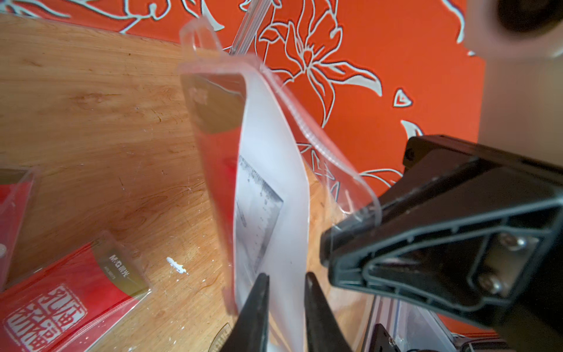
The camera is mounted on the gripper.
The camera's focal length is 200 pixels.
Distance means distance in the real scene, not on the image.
| the point at column 102, row 315 → the point at column 256, row 304 length | 21 cm |
| the point at column 74, row 323 to the point at column 138, row 57 dist | 40 cm |
| sensor-to-point at column 102, row 315 distance | 18 cm |
| nearest pick (the point at column 402, row 140, the point at column 74, row 323) | the point at column 74, row 323 |
| distance camera to the point at column 256, row 304 | 7 cm |
| farther target (the point at column 382, row 26, the point at column 266, row 296) | the point at column 382, row 26 |
